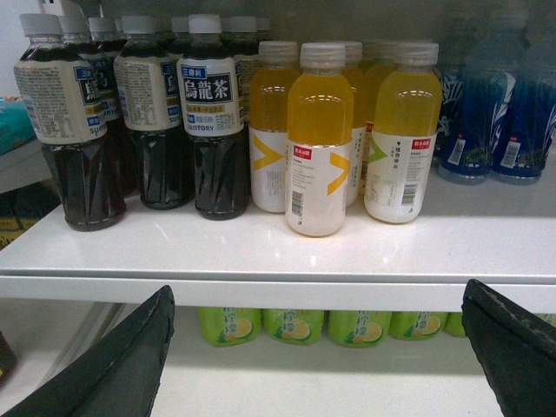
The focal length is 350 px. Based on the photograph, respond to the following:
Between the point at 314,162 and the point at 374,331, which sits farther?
the point at 374,331

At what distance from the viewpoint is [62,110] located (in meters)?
0.317

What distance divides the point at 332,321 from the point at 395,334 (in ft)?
0.353

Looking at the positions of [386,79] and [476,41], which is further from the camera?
[476,41]

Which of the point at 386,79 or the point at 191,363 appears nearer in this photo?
the point at 386,79

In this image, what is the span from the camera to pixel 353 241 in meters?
0.367

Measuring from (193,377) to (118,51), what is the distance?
1.469 ft

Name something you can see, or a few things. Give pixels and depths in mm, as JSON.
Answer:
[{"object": "white shelf", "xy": [278, 287], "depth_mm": 319}]

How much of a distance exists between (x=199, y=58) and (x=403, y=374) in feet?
1.635

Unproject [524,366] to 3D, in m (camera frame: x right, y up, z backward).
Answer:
(0.054, -0.033, -0.078)

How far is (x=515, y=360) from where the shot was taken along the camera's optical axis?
8.0 centimetres

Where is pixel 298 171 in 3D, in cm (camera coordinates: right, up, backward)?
(1.3, 4.4, -33.5)

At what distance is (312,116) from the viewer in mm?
311

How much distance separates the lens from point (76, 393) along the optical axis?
0.206ft

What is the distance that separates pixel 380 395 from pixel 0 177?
57.1 cm

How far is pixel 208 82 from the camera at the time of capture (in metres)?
0.325

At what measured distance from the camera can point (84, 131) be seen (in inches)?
13.17

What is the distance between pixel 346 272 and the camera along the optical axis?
32.3 centimetres
